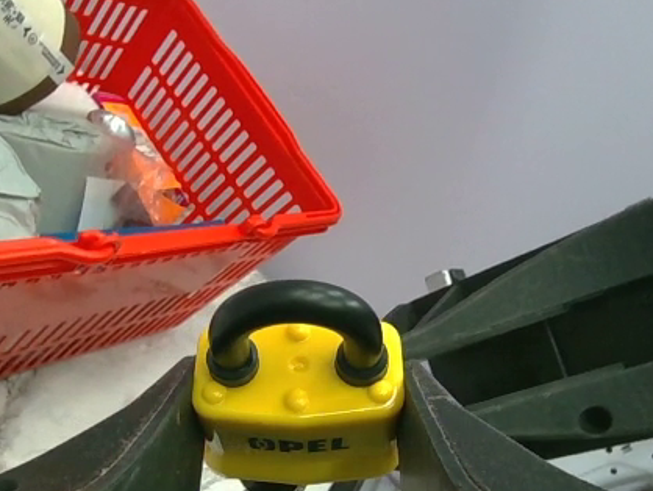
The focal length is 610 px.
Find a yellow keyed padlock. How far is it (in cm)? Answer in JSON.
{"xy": [299, 372], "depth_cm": 12.5}
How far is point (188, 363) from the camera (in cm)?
13.9
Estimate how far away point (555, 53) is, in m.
0.684
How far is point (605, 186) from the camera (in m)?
0.711
